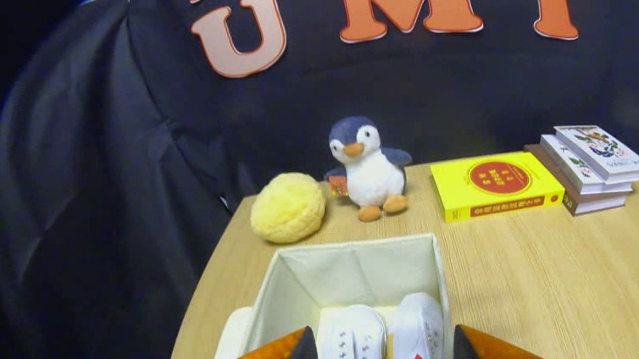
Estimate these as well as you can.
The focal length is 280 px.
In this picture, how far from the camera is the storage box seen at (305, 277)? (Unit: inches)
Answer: The camera is 13.0 inches from the storage box seen at (305, 277).
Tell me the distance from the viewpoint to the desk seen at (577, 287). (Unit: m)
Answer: Estimated at 0.252 meters.
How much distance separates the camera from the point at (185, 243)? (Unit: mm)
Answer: 893 millimeters.
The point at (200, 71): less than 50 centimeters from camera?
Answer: no
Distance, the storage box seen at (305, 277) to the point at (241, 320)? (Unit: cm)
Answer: The distance is about 21.4 centimeters.
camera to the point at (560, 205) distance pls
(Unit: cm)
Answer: It's 40.6 centimeters away.
